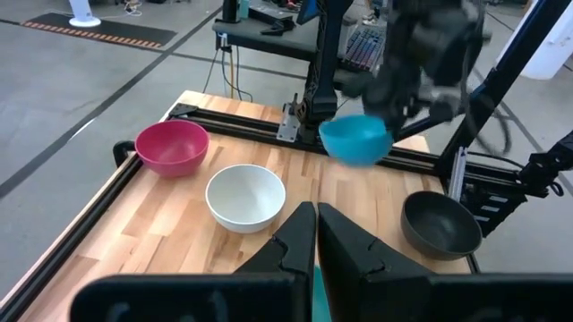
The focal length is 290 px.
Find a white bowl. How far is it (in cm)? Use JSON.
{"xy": [245, 193], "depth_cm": 60.6}
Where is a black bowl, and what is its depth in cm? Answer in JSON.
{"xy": [440, 227], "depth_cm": 60.2}
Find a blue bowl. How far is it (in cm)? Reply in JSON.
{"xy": [356, 139], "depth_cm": 52.1}
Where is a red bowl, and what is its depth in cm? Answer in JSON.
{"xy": [172, 143], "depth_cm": 68.2}
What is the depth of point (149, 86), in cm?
250.8
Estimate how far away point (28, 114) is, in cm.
204.7
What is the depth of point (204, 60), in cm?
298.9
